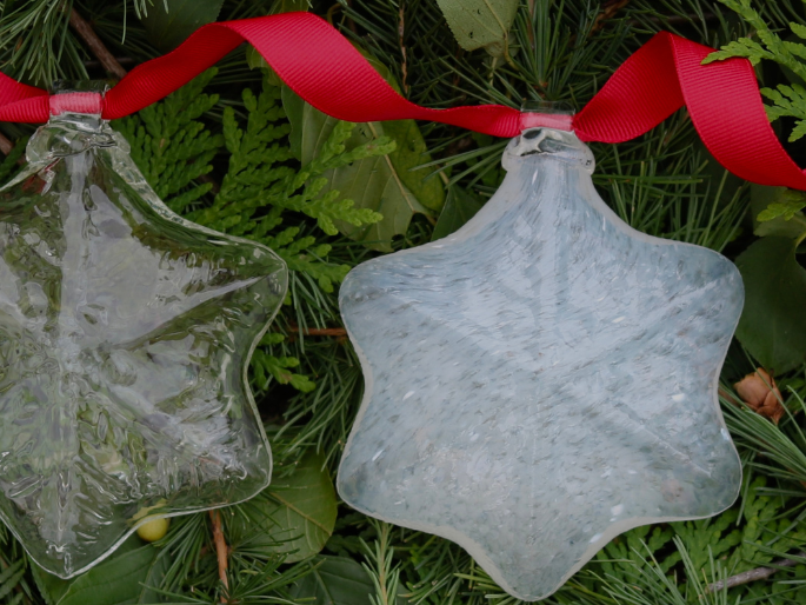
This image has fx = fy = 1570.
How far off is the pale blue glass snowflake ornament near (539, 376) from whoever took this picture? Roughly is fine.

about 0.34 metres

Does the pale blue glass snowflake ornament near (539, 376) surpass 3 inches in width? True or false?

true

